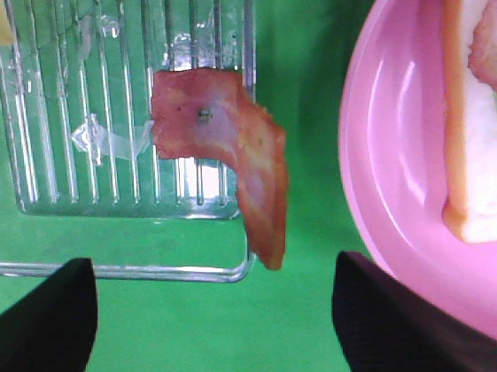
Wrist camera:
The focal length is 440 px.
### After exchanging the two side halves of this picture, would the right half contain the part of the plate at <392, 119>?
no

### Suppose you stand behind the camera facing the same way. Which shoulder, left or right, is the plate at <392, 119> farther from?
left

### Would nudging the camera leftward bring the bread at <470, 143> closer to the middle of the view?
no

